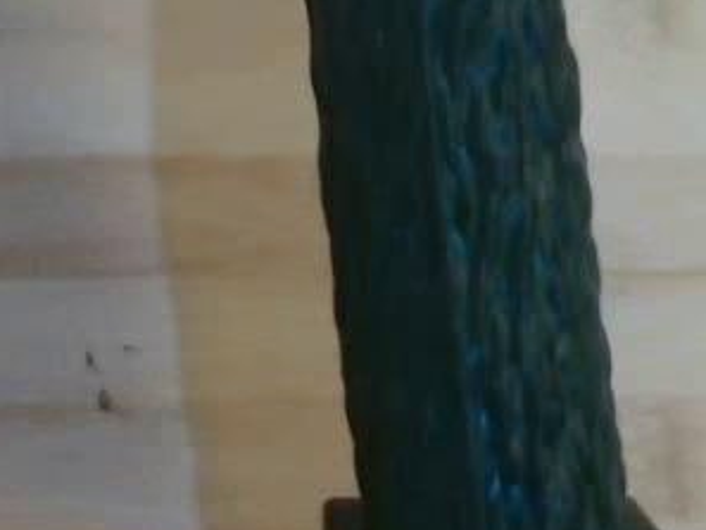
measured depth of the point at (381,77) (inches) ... 5.9
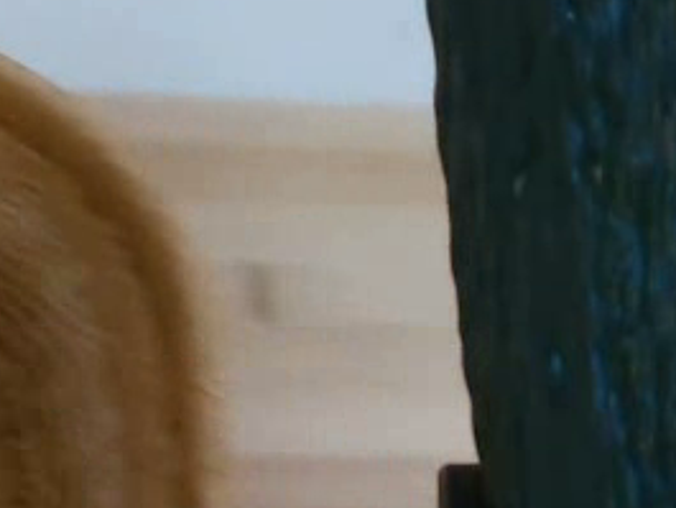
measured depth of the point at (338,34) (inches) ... 22.0
